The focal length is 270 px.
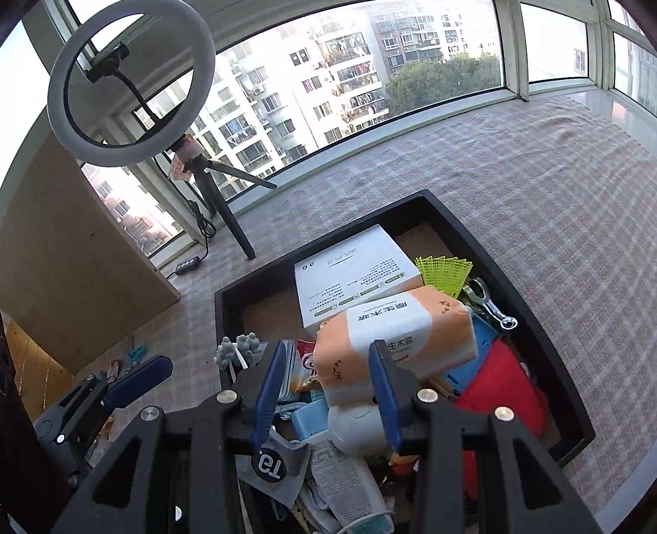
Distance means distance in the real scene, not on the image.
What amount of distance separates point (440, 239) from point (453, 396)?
20.2 cm

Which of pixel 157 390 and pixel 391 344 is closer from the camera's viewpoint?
pixel 391 344

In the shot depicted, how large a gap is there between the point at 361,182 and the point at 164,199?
1.168ft

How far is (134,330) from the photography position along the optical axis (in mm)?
449

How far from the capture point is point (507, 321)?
8.08 inches

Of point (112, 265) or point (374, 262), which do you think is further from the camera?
point (112, 265)

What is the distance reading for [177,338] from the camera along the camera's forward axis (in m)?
0.390

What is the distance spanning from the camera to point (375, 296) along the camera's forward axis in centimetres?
23.8

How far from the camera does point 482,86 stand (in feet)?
1.607

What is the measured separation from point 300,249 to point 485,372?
25.0 cm

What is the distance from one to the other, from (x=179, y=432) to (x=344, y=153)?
20.74 inches

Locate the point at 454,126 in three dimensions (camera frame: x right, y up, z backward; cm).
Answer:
(27.2, 30.5, -47.3)

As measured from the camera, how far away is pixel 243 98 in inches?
16.15

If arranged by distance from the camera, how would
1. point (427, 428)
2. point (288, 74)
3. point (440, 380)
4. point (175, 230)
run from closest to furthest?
1. point (427, 428)
2. point (440, 380)
3. point (288, 74)
4. point (175, 230)

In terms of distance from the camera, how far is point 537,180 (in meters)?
0.323

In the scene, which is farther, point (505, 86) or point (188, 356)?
point (505, 86)

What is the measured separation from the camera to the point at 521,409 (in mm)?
150

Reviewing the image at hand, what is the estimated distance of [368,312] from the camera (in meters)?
0.194

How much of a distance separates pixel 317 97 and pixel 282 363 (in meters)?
0.505

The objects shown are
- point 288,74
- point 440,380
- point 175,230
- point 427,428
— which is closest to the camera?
point 427,428

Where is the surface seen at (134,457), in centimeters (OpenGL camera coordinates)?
(-5.6, -5.4, -4.6)

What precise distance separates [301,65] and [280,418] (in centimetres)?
55.6

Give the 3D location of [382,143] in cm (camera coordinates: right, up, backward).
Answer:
(11.1, 25.7, -50.5)
